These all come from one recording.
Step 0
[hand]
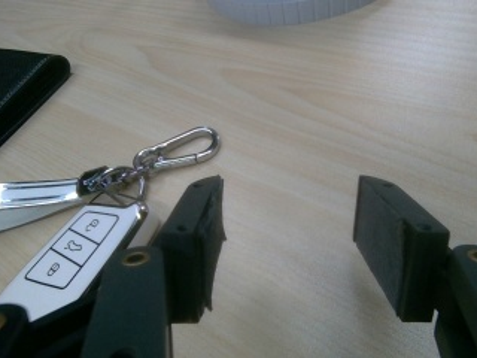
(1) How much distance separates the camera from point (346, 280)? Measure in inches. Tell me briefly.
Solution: That's 4.5 in.
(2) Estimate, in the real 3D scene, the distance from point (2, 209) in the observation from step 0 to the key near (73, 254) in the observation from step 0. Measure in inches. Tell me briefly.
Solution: Approximately 2.3 in.
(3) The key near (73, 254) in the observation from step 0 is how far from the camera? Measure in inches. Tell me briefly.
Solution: It's roughly 5.3 in from the lens.
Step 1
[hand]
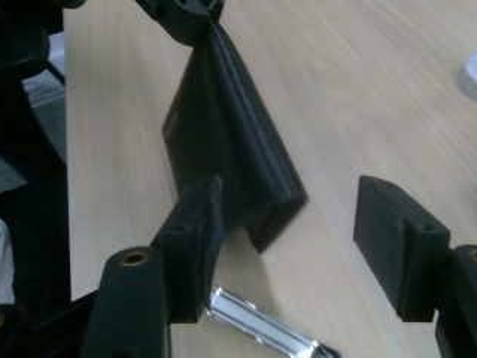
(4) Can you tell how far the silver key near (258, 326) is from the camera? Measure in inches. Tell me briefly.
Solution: 7.4 in from the camera.
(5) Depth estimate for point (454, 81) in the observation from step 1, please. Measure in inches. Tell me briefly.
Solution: The camera is 10.9 in from point (454, 81) in the observation from step 1.
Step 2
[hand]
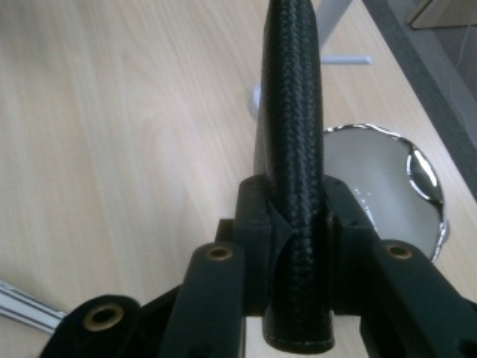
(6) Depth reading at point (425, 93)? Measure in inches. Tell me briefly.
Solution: The camera is 55.5 in from point (425, 93).
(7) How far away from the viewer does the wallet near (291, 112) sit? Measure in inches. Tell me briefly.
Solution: I'd estimate 3.7 in.
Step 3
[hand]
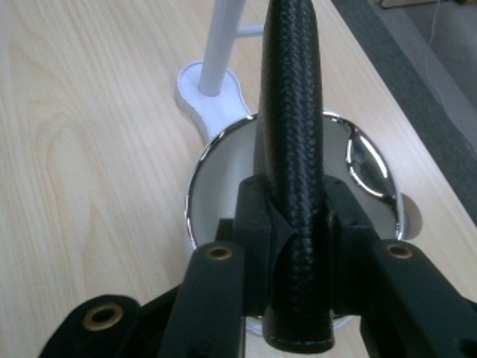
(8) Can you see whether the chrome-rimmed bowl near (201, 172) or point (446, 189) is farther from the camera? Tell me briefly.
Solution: Point (446, 189) is further away.
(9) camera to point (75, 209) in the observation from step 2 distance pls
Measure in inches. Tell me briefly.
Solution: About 10.6 in.
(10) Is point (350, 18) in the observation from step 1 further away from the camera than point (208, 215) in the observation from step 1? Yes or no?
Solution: Yes.
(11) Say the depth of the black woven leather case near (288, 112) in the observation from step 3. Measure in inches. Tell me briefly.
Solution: I'd estimate 3.7 in.
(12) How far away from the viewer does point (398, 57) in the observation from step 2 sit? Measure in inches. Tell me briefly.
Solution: I'd say 56.9 in.
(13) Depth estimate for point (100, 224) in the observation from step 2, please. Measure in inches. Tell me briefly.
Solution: Somewhere near 10.6 in.
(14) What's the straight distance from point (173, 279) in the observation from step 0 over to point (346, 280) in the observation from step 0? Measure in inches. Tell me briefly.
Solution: Best guess: 2.8 in.
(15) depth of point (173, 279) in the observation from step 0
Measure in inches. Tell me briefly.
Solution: It's about 2.8 in away.
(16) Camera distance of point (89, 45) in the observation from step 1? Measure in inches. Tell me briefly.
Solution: Somewhere near 14.8 in.
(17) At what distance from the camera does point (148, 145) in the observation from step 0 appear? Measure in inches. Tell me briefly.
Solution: Around 7.3 in.
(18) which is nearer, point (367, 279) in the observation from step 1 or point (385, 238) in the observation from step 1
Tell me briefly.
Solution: Point (385, 238) in the observation from step 1 sits closer.
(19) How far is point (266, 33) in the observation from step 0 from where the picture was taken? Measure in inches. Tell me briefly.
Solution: Somewhere near 8.7 in.
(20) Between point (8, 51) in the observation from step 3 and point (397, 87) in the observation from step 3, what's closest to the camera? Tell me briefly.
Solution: It looks like point (8, 51) in the observation from step 3 is nearer.
